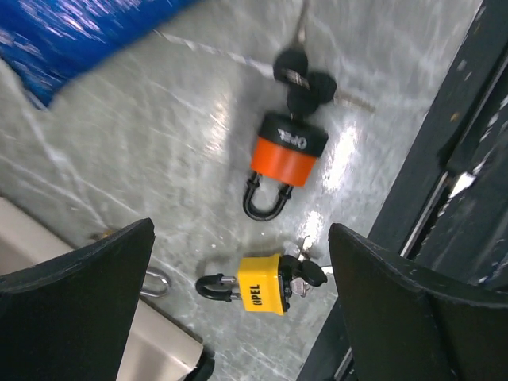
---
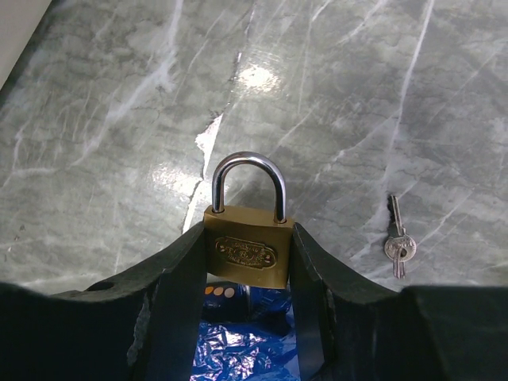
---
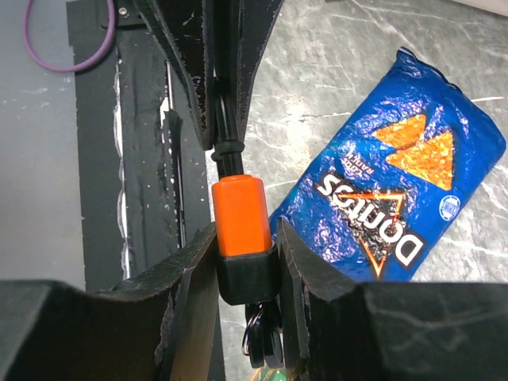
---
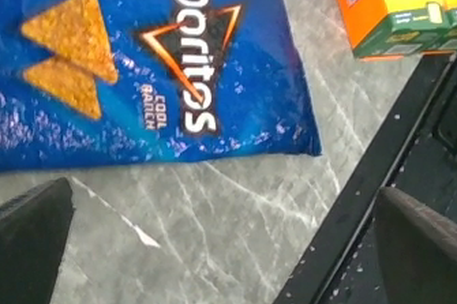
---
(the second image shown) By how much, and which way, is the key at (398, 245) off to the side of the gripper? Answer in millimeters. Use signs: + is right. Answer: 75
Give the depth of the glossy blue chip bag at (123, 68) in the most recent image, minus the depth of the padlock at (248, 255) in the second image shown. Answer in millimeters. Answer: 285
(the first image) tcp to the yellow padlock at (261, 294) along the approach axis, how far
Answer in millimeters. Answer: 13
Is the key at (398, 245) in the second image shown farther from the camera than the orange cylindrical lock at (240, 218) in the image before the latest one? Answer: Yes
